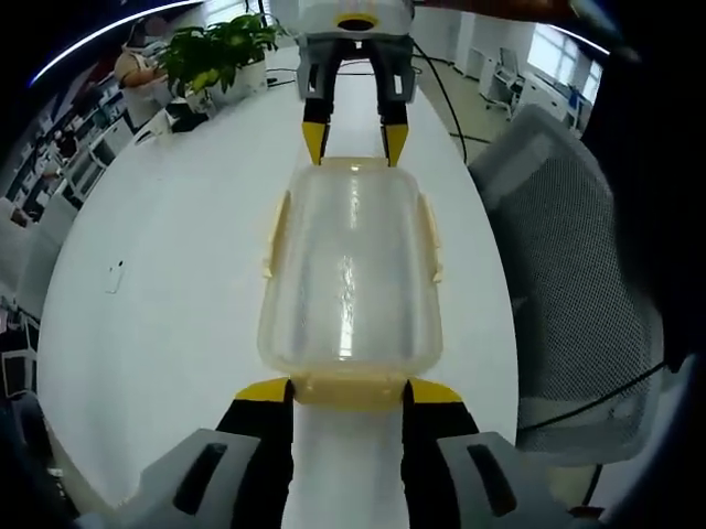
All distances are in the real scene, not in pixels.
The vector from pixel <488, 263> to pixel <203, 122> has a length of seventy-three centimetres.
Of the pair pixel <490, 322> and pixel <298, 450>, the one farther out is pixel <490, 322>.
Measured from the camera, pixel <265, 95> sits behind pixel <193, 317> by twenty-seven centimetres.
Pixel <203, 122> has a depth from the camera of forty-five centimetres.
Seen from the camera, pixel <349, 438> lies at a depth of seventeen centimetres.
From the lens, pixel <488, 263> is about twenty-five centimetres away.
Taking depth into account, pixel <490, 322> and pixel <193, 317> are thirty-three centimetres apart.
